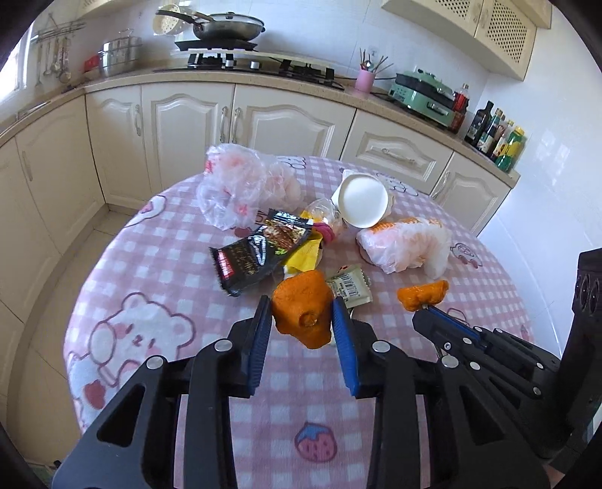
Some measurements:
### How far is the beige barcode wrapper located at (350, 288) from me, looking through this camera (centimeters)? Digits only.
18

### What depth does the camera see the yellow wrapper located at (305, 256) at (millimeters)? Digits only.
180

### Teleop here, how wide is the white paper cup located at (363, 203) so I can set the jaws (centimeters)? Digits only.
5

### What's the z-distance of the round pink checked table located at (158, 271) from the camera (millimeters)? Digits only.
171

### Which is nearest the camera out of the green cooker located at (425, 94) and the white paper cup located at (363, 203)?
white paper cup

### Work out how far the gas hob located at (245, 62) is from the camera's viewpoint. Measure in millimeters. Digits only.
664

